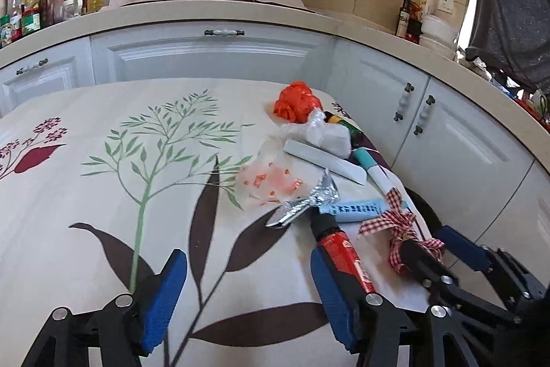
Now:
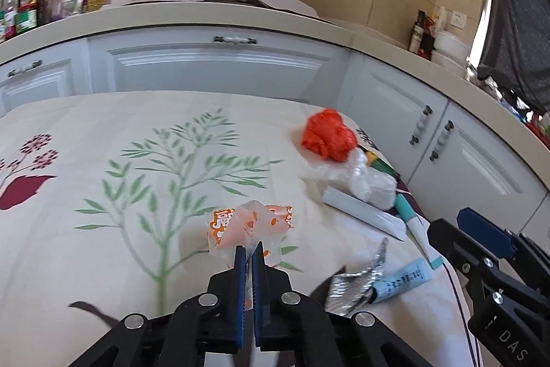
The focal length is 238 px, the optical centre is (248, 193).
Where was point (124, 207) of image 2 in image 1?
[120, 159]
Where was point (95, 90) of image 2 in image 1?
[98, 84]
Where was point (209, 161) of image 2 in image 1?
[191, 126]
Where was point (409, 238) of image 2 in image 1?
[368, 183]
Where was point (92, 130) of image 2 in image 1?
[96, 111]
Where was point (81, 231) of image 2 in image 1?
[86, 177]
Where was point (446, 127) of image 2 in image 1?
[427, 102]
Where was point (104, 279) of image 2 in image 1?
[99, 206]
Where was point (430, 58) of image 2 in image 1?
[418, 42]
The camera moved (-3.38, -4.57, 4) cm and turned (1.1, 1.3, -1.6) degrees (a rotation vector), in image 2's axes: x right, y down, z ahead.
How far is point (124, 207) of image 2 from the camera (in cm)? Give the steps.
Same point in image 1: (120, 159)
Lens distortion: too large to triangulate
Depth by eye ≈ 17.5 cm
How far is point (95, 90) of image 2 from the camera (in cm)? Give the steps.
Same point in image 1: (98, 84)
Lens distortion: too large to triangulate
Depth by eye ≈ 49.9 cm
